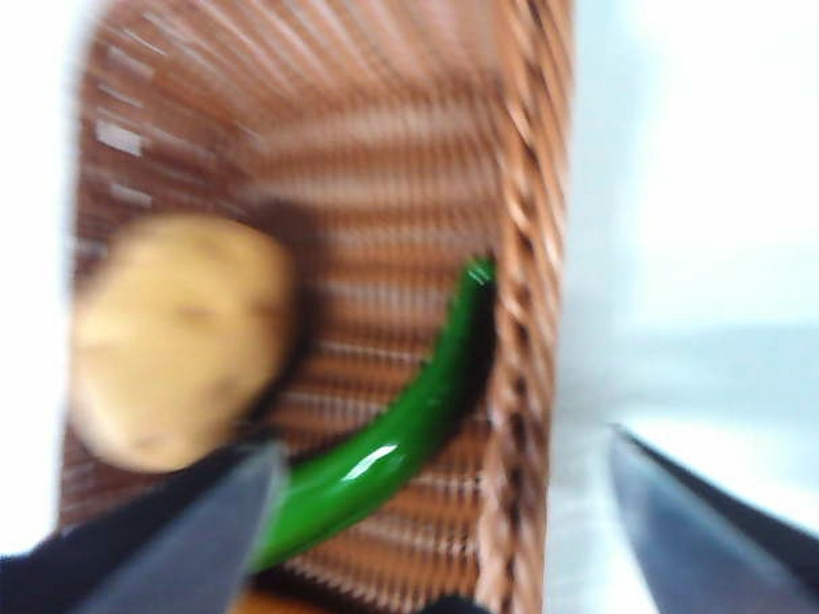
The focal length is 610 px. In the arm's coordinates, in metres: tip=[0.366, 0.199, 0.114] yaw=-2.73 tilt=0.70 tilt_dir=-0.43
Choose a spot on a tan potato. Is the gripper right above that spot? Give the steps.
Tan potato: pixel (175, 338)
Going straight down, the gripper lands at: (448, 469)
Error right in the image ≈ -0.098 m
Error up in the image ≈ 0.032 m
Image right, in the arm's axes = (cos(yaw), sin(yaw)) = (cos(-2.73), sin(-2.73)) = (-0.916, -0.400)
Image up, in the arm's axes = (-sin(yaw), cos(yaw)) = (0.400, -0.916)
Move = error right × image right + error up × image up = -0.098 × (-0.916, -0.400) + 0.032 × (0.400, -0.916) = (0.103, 0.010) m
Goal = tip + move = (0.366, 0.199) + (0.103, 0.010) = (0.469, 0.209) m
Length of the move = √(0.103² + 0.010²) = 0.103 m
Lined up (within 0.02 m)? 0.103 ≥ 0.02, so no
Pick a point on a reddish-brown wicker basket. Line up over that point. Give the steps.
Reddish-brown wicker basket: pixel (526, 269)
Going straight down, the gripper lands at: (448, 469)
Error right in the image ≈ 0.011 m
Error up in the image ≈ 0.044 m
Image right, in the arm's axes = (cos(yaw), sin(yaw)) = (cos(-2.73), sin(-2.73)) = (-0.916, -0.400)
Image up, in the arm's axes = (-sin(yaw), cos(yaw)) = (0.400, -0.916)
Move = error right × image right + error up × image up = 0.011 × (-0.916, -0.400) + 0.044 × (0.400, -0.916) = (0.008, -0.045) m
Goal = tip + move = (0.366, 0.199) + (0.008, -0.045) = (0.374, 0.154) m
Length of the move = √(0.008² + (-0.045)²) = 0.046 m
Lined up already (within 0.02 m)? 0.046 ≥ 0.02, so no
